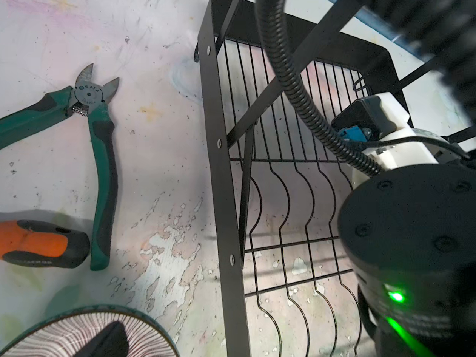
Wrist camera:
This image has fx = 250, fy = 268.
**Approaching the striped bowl near (150, 351): gripper down or up in the image?
A. down B. up**
A.

**Versus the rack near (224, 171), is the striped bowl near (150, 351) further right or further left in the image?
A. left B. right**
A.

**in the photo, does the rack near (224, 171) have to go down or up to get to the striped bowl near (150, 351)?
A. up B. down**
B.

**Would the fingertips overshoot the level of the rack near (224, 171) were the gripper moved 0.08 m forward along its axis?
A. No B. Yes**
A.

